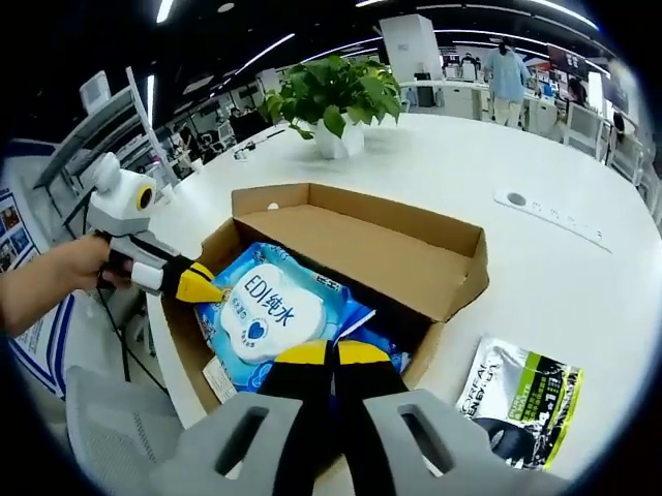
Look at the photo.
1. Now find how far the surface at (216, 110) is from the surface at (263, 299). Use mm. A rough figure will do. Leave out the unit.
6660
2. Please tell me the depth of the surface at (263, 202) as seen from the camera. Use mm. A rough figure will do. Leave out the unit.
326
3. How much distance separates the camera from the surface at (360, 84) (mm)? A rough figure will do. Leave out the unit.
403
